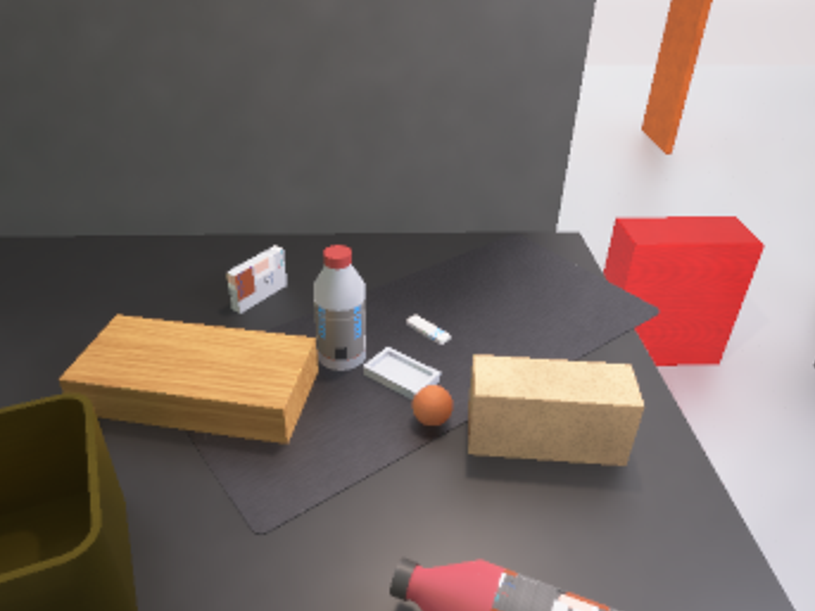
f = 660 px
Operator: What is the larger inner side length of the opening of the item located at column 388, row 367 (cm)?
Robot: 6.8
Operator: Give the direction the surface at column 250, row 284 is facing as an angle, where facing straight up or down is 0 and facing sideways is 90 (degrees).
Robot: 89
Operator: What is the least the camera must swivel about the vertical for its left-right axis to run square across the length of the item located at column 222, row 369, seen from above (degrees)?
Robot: 82
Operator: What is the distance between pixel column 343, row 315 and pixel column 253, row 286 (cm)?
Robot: 19.6
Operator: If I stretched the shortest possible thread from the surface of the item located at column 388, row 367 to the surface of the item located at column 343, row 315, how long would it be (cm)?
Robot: 1.4
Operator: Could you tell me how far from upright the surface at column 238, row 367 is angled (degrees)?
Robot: 90
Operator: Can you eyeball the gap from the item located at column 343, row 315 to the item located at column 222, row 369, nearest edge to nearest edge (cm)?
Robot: 1.1
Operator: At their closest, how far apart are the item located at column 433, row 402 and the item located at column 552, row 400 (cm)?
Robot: 1.7
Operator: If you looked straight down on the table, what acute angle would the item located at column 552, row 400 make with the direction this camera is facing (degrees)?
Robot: 87
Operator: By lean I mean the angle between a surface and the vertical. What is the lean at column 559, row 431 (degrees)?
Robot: 0
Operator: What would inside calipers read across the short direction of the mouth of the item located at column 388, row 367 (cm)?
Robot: 3.7
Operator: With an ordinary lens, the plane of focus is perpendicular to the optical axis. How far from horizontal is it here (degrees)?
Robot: 56
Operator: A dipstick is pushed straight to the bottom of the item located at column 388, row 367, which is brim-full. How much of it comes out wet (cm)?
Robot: 0.8
